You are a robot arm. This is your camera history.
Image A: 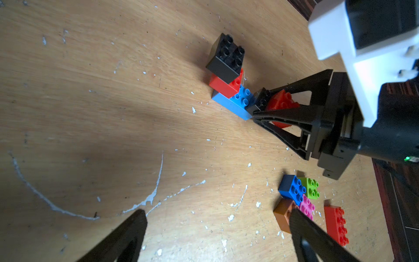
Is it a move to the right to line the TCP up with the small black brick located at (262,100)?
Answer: yes
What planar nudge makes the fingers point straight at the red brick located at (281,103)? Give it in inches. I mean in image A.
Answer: 3.1 to the right, 1.5 up
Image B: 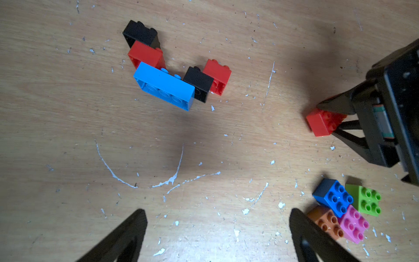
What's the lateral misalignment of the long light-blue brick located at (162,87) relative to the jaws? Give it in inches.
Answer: 2.2 to the left
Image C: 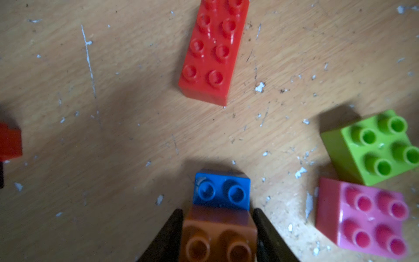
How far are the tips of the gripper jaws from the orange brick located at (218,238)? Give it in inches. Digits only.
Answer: 1.1
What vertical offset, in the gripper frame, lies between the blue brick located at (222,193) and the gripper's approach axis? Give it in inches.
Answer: 0.9 up
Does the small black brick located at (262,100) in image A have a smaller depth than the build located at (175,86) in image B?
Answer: no
